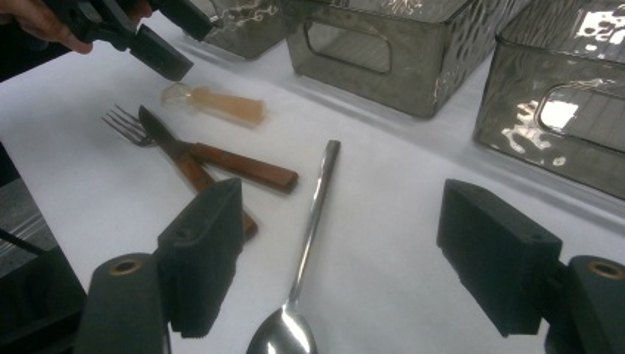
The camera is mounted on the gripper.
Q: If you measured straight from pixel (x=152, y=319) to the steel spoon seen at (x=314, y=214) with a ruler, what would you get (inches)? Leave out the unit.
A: 6.2
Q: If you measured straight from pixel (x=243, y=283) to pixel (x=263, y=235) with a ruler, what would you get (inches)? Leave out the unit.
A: 1.3
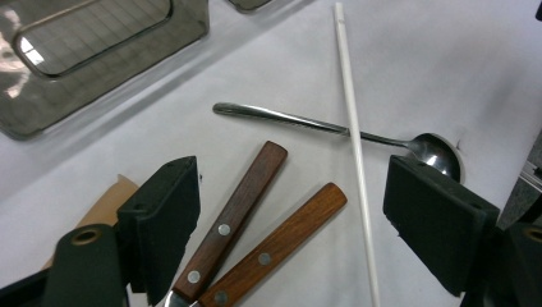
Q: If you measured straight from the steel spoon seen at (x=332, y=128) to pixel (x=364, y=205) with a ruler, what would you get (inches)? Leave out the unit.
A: 2.1
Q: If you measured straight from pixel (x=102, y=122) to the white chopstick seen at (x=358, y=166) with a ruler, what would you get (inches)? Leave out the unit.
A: 6.6
